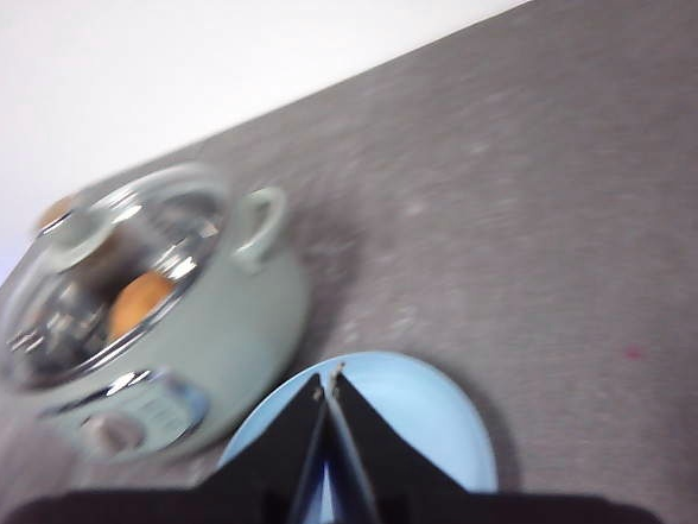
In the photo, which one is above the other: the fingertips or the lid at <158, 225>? In the photo, the lid at <158, 225> is above the fingertips.
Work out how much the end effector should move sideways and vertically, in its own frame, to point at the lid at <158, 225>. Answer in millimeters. To line the gripper up with the lid at <158, 225> in its own frame, it should move 156 mm to the left and 57 mm down.
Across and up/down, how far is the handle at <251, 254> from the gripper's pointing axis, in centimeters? Shift 5.4 cm to the left and 4.7 cm down.
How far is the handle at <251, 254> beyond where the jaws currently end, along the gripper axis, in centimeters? Looks like 25.0 cm.
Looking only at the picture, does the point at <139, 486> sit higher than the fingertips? No.
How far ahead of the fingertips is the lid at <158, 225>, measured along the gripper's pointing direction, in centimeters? 36.7 cm or so.
